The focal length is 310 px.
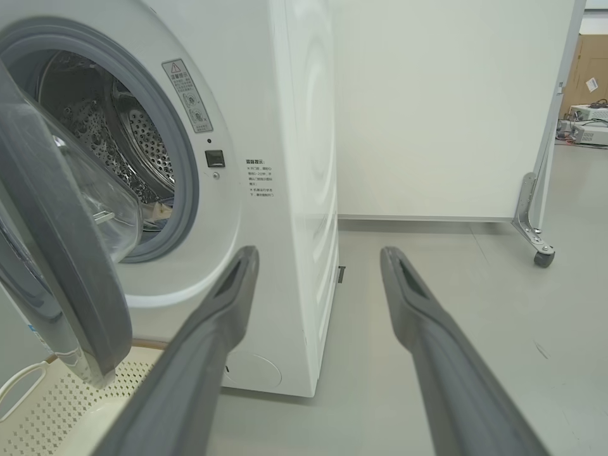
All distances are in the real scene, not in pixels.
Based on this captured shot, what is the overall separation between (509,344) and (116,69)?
0.85 m

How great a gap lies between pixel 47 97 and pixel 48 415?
530 mm

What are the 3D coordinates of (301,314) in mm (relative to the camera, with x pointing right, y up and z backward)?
(-4, -130, -457)

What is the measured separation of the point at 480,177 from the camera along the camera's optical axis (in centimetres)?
100.0

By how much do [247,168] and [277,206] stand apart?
5.6 centimetres

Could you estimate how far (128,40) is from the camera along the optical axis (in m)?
0.35

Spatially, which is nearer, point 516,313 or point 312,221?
point 312,221

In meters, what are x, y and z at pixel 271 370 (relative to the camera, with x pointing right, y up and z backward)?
(-0.058, -0.254, -0.534)

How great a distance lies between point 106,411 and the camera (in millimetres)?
574

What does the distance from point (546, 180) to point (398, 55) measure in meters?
0.63

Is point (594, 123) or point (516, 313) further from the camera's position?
point (594, 123)

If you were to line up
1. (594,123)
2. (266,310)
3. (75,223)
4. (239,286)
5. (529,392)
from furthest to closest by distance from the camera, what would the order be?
(594,123), (529,392), (266,310), (75,223), (239,286)

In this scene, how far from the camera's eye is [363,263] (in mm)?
1003

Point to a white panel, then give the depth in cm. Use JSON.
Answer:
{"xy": [441, 107], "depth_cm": 93.7}

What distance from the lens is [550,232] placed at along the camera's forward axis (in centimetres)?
108.3

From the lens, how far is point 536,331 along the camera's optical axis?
0.68 meters

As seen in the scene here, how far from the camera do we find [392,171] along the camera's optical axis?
1043 millimetres

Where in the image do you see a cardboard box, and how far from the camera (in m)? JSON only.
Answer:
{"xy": [596, 73], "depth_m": 2.699}

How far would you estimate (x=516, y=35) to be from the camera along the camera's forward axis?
83.0 cm
